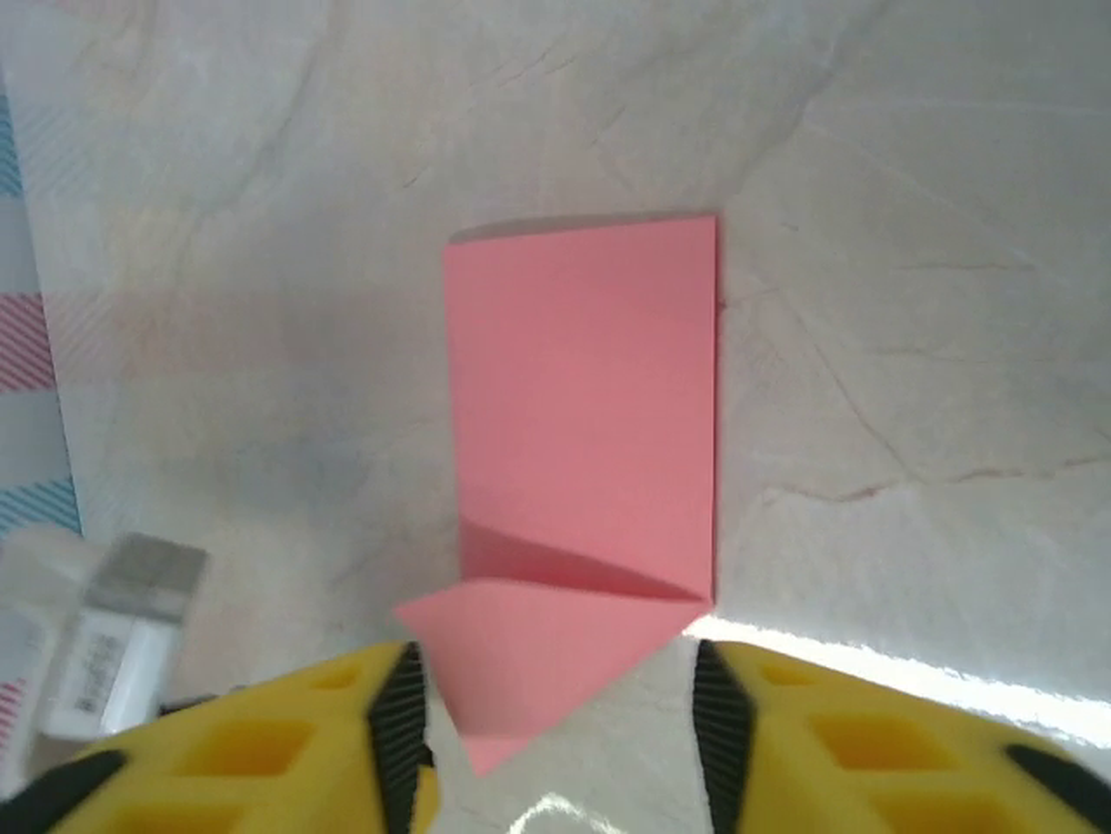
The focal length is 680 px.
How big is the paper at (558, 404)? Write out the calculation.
Physical size ≈ 15.5 cm
Endpoints: (553, 724), (561, 233)
Size in pixels = √((561 - 553)² + (724 - 233)²) = 491 px
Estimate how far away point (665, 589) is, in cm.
18.9
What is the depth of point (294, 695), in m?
0.075
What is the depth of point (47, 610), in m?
0.167
